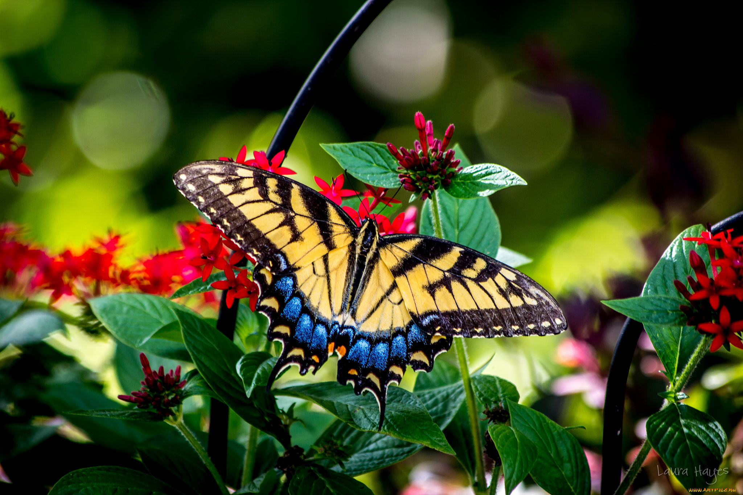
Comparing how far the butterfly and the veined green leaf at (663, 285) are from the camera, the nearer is the veined green leaf.
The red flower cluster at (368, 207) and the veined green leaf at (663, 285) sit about 7.7 cm from each other.
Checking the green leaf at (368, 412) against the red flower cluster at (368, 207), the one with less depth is the green leaf.
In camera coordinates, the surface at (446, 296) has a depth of 19.9 cm.
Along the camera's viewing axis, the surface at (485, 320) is 18.8 cm out.
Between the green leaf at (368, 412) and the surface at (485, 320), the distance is 4.5 cm.
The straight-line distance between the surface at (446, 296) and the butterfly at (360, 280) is 2.7 cm.
